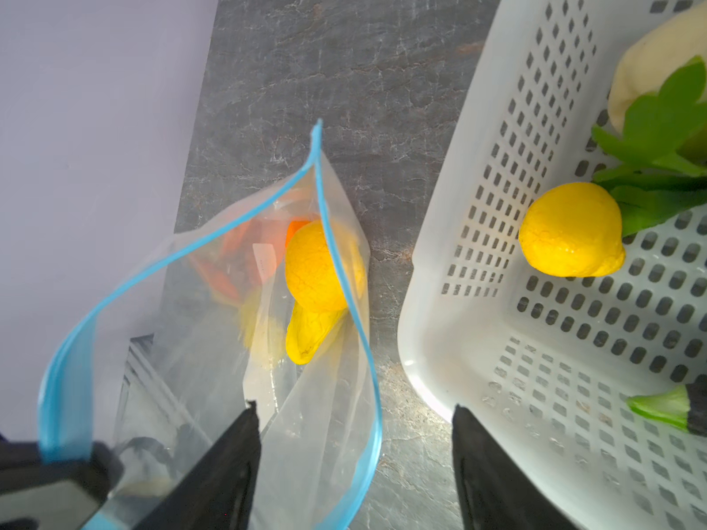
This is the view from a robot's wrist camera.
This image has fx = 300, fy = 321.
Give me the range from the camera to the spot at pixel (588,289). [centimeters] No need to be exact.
20 centimeters
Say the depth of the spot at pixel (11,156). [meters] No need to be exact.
0.39 meters
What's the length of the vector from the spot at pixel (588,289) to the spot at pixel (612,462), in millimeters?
101 millimeters
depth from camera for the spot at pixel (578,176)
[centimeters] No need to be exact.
20 centimeters
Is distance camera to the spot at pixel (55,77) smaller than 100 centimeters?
yes
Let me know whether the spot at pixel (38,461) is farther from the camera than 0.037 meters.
yes
